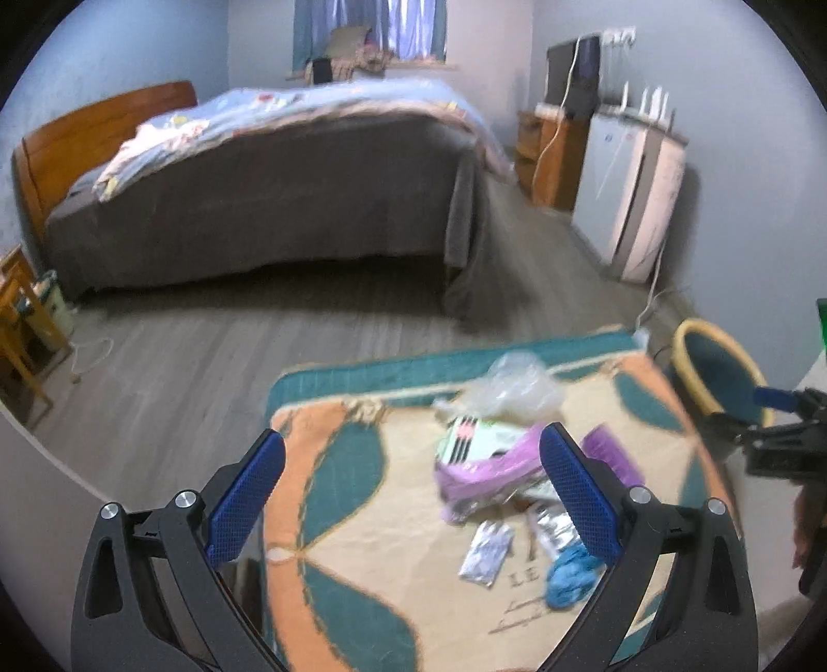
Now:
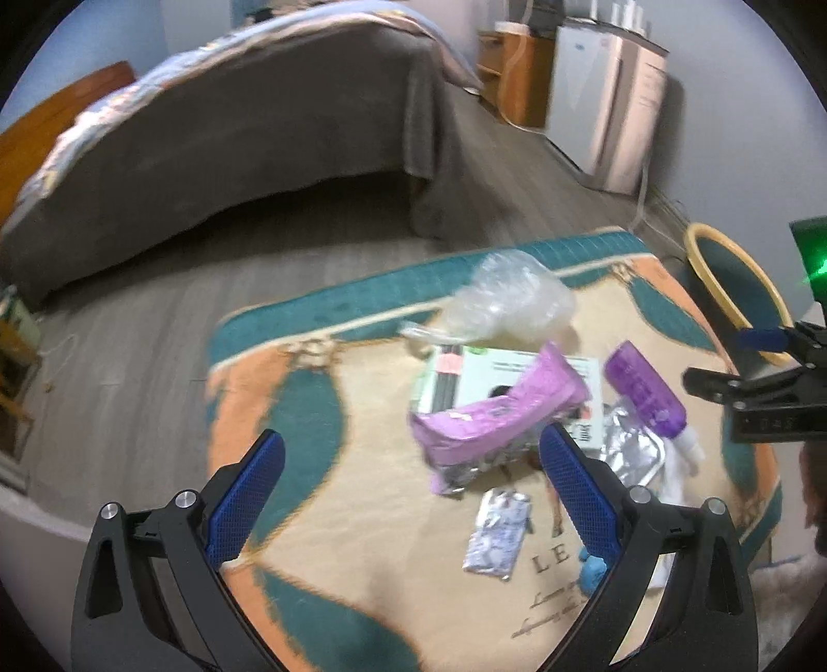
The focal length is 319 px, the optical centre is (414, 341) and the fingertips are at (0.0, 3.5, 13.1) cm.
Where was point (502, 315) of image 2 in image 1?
[507, 400]
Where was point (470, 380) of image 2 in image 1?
[478, 444]
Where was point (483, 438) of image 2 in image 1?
[483, 482]
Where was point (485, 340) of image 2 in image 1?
[493, 417]
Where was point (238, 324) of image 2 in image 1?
[301, 378]
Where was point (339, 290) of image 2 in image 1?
[388, 366]
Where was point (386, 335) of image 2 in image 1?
[422, 405]
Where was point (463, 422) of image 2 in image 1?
[471, 470]
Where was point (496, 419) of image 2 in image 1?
[494, 470]
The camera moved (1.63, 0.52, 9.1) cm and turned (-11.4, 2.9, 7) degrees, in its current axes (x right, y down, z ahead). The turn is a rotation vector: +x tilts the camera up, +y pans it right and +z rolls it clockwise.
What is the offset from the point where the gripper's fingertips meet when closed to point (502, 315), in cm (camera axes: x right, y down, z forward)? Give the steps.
In image 1: (507, 400)
Lens distortion: too large to triangulate
Estimated depth ≈ 22.5 cm
Right of the camera ≈ 6.4 cm
Down from the camera ≈ -1.9 cm
Offset = (right, down, depth) - fingertips = (6.4, -1.9, 22.5) - (0.0, 3.5, 13.1) = (6.4, -5.4, 9.4) cm
Between the fingers? no
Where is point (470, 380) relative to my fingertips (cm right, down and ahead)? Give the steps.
In image 1: (478, 444)
Lens distortion: too large to triangulate
Estimated depth ≈ 21.5 cm
Right of the camera = (x - centre x) * depth / focal length = (470 - 414) * 21.5 / 319 = 3.8 cm
Down from the camera = (y - centre y) * depth / focal length = (380 - 341) * 21.5 / 319 = 2.6 cm
Offset = (right, down, depth) - fingertips = (3.8, 2.6, 21.5) - (0.0, 3.5, 13.1) = (3.8, -0.9, 8.4) cm
Between the fingers? no
